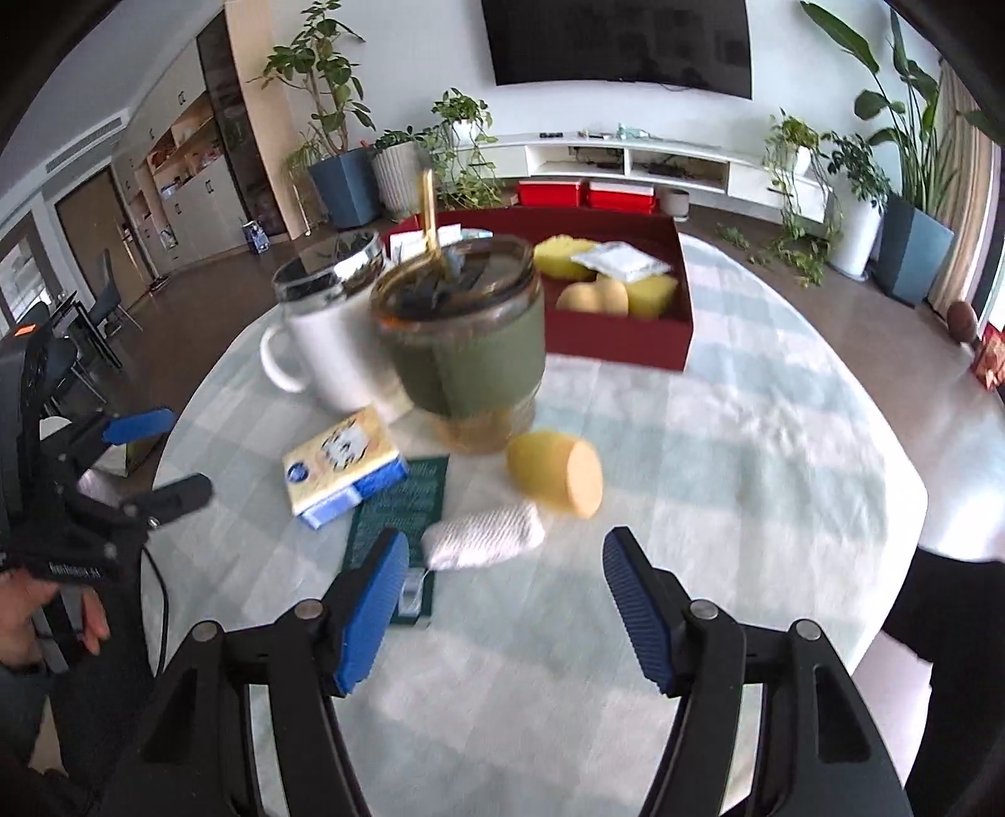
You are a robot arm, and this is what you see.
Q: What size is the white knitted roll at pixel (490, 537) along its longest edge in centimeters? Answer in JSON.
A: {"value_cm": 6}
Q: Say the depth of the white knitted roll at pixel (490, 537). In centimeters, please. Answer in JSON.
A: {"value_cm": 18}
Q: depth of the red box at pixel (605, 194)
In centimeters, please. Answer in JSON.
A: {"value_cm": 162}
